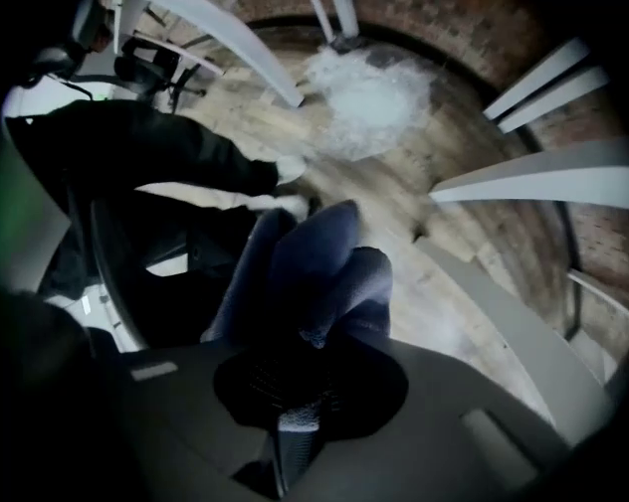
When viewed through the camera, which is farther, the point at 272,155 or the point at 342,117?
the point at 272,155

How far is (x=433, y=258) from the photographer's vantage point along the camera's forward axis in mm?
370

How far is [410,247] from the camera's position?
22.27 inches

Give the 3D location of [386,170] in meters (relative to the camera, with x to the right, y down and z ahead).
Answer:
(0.285, -0.321, 0.520)

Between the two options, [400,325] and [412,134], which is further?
[400,325]

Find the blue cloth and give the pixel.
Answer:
(323,267)

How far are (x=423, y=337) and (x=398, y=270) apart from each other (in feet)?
1.447

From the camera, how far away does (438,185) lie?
434 mm

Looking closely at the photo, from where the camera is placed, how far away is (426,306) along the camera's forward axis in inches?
23.57

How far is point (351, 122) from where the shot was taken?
0.471 metres

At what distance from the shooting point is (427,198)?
493 millimetres

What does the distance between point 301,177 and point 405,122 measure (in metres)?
0.484

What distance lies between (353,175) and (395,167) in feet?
0.561

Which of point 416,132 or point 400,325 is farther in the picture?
point 400,325

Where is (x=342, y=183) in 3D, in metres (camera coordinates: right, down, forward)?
(0.118, -0.283, 0.591)

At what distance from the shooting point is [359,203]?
23.33 inches

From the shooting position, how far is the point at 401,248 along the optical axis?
1.901 ft

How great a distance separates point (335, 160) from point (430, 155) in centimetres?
38.7
